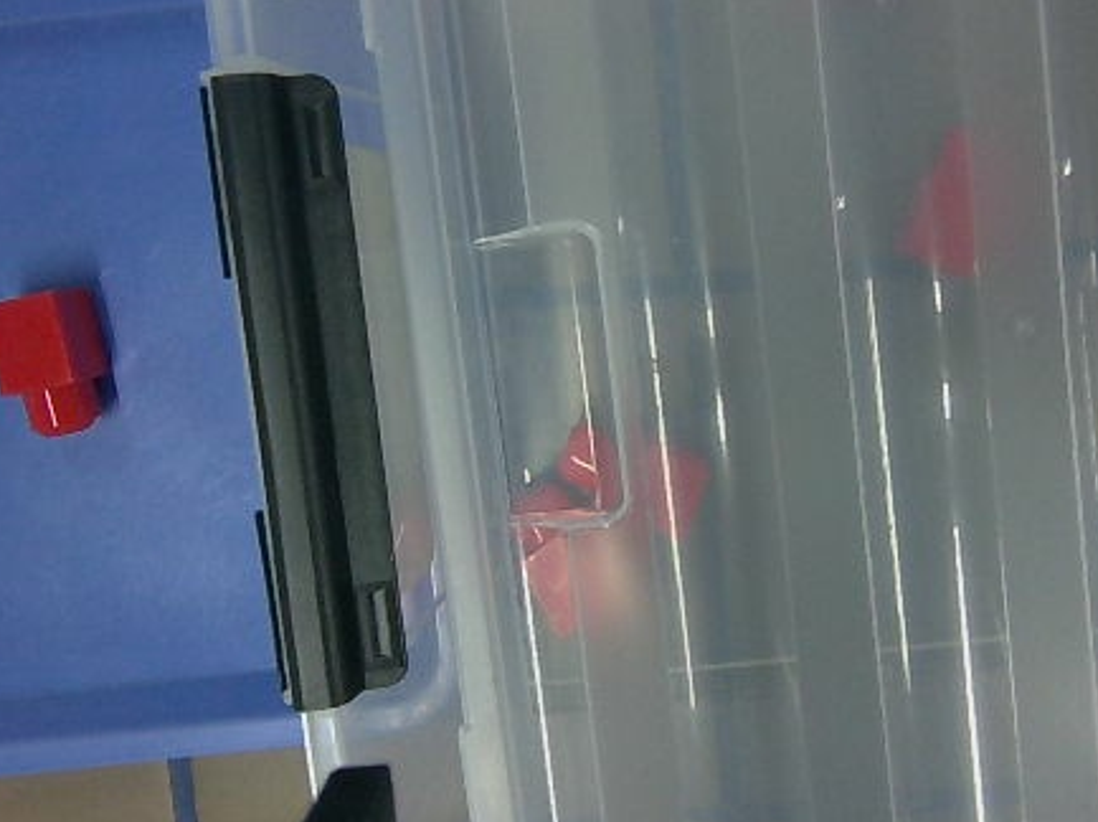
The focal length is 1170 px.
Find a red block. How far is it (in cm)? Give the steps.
Location: (49, 356)
Opposite edges: (34, 296), (65, 432)
Apparent span = √((65 - 34)² + (432 - 296)²) = 139 px
Real span ≈ 5.8 cm
Depth = focal length × real span / apparent span = 1170 × 5.8 / 139 = 48.8 cm
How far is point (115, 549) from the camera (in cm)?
50.9
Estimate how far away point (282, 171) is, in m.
0.32
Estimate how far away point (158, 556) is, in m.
0.51
